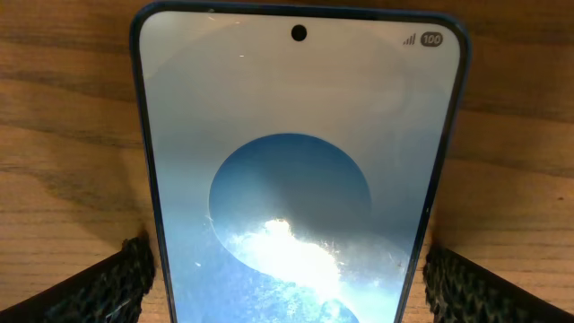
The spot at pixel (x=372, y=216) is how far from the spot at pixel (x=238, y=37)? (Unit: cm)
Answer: Roughly 5.8 cm in a straight line.
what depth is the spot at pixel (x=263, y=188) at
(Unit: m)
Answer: The depth is 0.078 m.
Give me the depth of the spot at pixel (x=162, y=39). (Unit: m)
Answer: That's 0.065 m.
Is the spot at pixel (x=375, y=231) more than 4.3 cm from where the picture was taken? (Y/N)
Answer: Y
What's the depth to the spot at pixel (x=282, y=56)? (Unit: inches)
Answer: The spot at pixel (x=282, y=56) sits about 2.6 in away.
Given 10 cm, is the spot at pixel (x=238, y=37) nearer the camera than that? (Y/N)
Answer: Y
